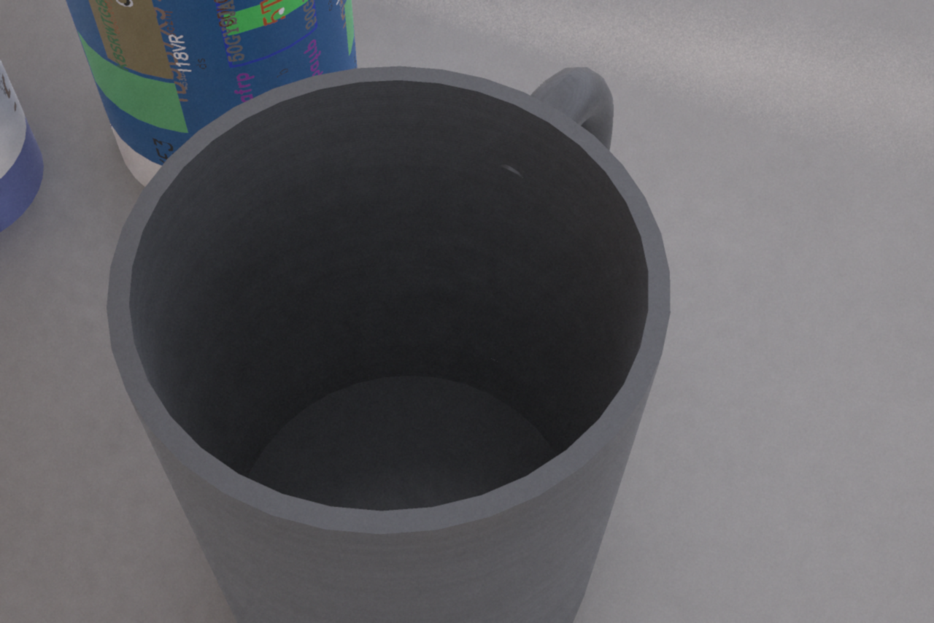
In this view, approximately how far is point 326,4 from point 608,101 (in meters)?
0.07

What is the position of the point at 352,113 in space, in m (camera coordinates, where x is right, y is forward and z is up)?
(-0.018, 0.184, 0.032)

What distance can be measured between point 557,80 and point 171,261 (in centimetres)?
7.2

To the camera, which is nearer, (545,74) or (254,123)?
(254,123)

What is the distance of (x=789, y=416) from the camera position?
258 mm

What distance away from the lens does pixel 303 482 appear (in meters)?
0.24

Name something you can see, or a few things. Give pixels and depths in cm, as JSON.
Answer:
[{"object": "mug", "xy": [395, 343], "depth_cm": 24.5}]

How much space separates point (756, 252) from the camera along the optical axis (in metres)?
0.28

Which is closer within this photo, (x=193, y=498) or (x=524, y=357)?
(x=193, y=498)

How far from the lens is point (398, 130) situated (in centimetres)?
18.8

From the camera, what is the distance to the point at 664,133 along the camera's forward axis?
0.30m

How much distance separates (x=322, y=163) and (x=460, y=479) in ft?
0.27

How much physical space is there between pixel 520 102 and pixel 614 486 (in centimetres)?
6.0

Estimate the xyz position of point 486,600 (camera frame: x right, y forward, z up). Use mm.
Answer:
(3, 167, -42)

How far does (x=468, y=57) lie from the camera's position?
0.32 m

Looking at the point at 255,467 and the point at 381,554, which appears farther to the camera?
the point at 255,467

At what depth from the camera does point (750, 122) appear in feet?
1.00

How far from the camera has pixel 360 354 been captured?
0.25m
